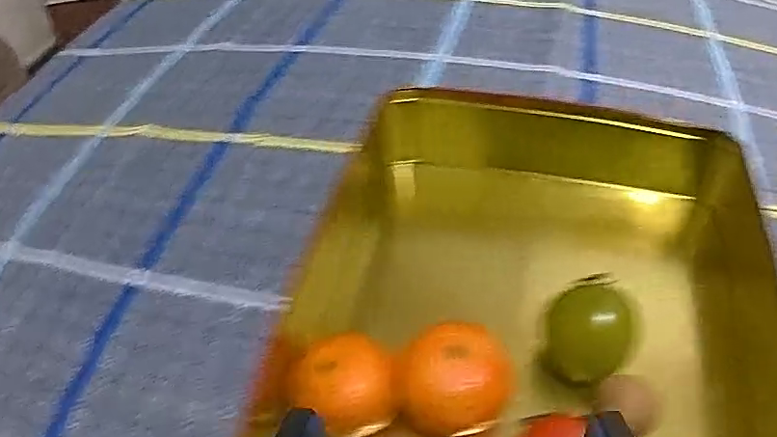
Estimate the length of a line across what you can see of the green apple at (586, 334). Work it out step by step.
True span ≈ 3.6 cm
Opposite edges: (556, 295), (615, 372)
Span in pixels = √((615 − 556)² + (372 − 295)²) = 97 px
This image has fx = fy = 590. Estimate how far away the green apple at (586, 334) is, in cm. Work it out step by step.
Distance = focal length × true span / span in pixels = 590 × 3.6 / 97 = 21.9 cm
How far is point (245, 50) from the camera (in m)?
0.401
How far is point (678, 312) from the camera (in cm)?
24.9
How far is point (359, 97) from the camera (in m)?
0.356
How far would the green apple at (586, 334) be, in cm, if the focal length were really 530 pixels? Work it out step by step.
Distance = focal length × true span / span in pixels = 530 × 3.6 / 97 = 19.7 cm
